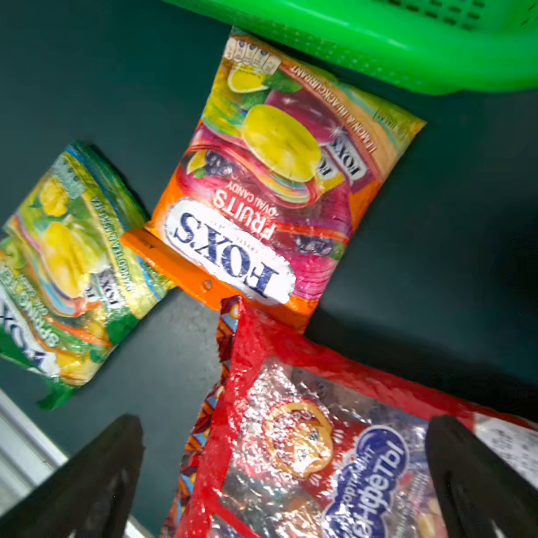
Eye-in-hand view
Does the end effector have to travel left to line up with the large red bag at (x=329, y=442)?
No
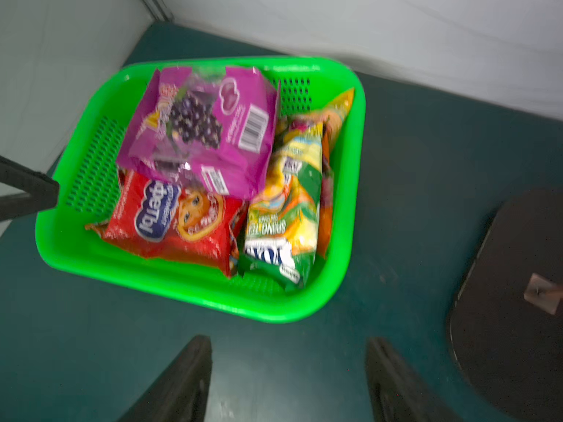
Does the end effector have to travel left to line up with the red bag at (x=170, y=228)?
Yes
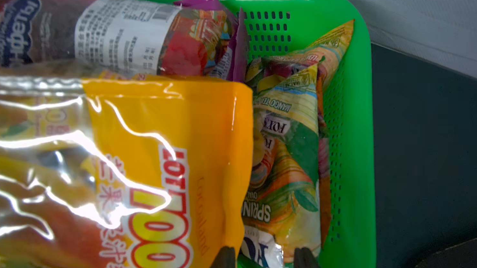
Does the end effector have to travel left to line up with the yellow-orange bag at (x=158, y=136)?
Yes
